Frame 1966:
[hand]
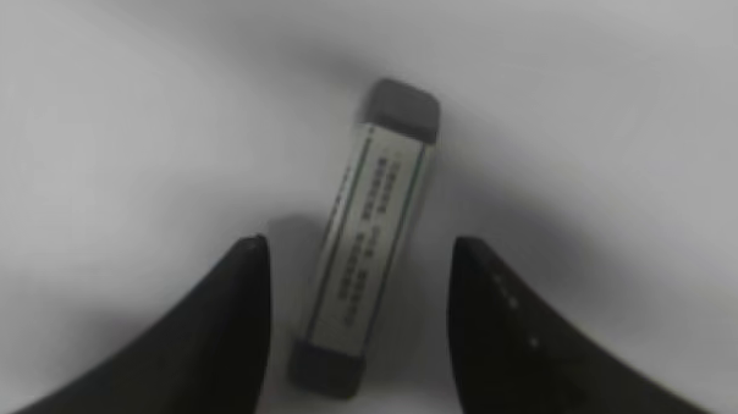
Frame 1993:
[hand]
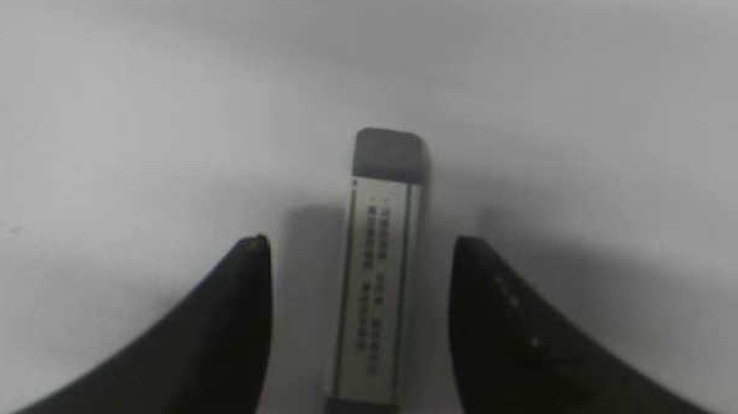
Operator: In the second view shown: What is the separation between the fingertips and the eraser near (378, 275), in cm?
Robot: 0.8 cm
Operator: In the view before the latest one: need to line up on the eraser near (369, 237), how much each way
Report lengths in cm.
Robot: right: 0.2 cm / up: 0.6 cm
